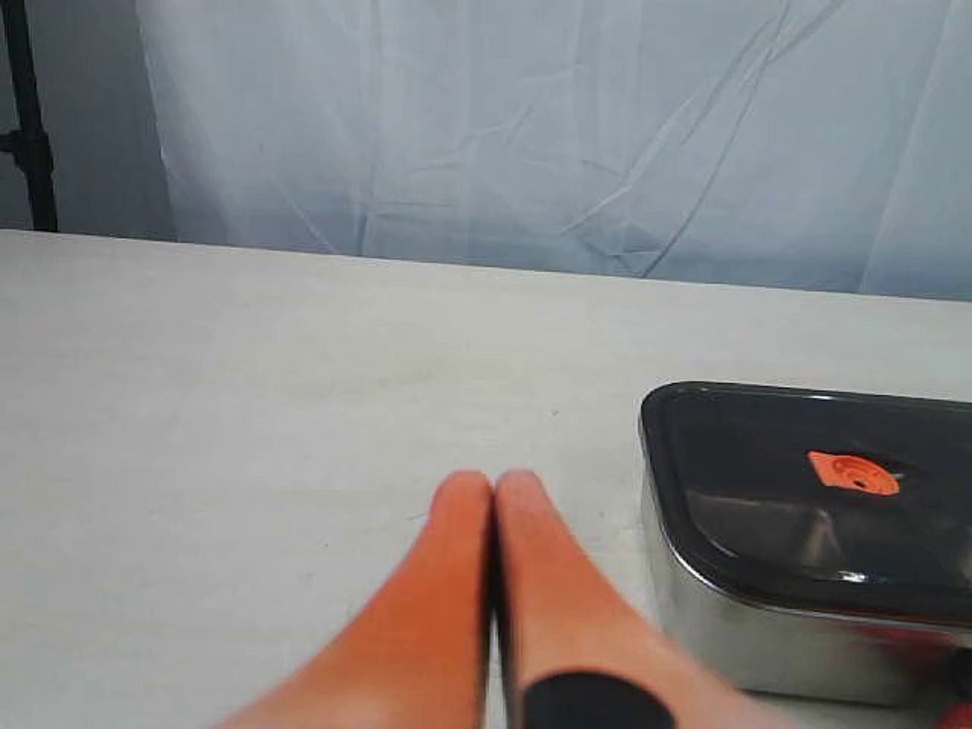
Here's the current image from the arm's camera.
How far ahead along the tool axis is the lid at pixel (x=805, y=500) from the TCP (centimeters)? 17.3cm
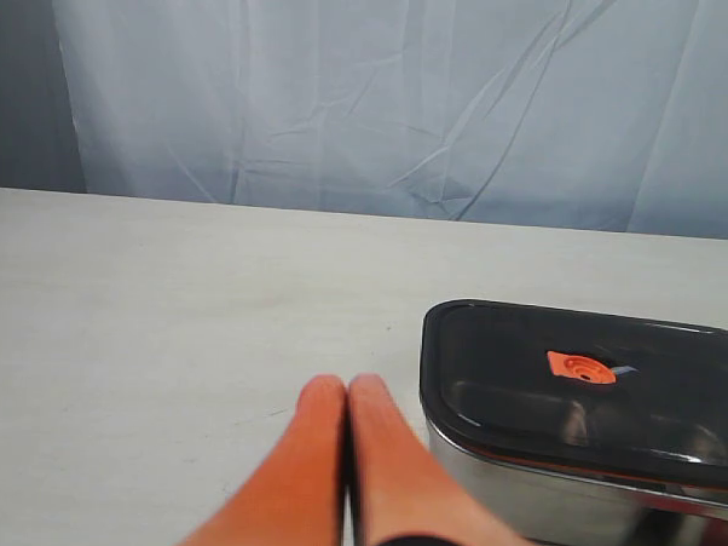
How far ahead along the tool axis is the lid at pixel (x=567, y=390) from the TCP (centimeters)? 17.9cm
